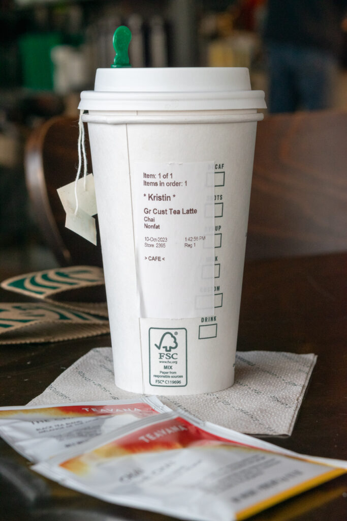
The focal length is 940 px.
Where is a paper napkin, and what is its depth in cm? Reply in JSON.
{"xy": [227, 408], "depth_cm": 44.5}
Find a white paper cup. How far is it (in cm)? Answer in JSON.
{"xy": [172, 219], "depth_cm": 44.7}
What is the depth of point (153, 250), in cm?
45.5
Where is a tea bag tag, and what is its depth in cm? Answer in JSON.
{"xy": [84, 208], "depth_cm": 49.1}
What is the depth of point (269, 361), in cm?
50.4
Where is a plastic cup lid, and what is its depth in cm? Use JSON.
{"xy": [172, 89], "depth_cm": 43.8}
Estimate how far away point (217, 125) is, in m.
0.446
